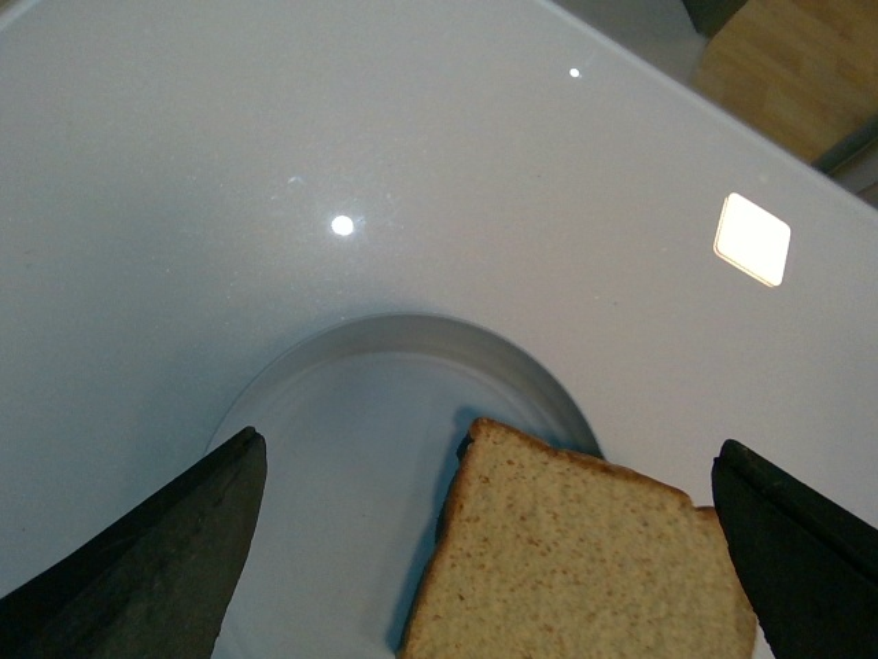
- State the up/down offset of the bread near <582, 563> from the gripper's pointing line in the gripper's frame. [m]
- Down 0.142 m
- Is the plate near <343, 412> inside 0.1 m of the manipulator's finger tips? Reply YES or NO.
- NO
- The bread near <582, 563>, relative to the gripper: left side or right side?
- Right
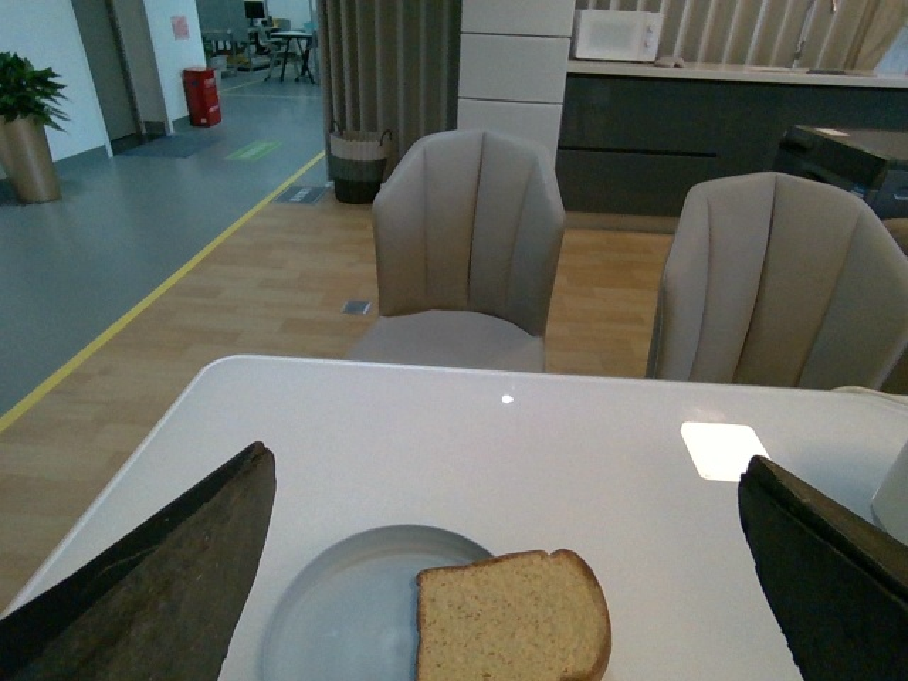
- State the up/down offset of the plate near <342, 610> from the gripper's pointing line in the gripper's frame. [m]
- Down 0.343 m
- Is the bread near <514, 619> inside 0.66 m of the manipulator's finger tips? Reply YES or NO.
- YES
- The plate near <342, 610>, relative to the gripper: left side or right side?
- Left
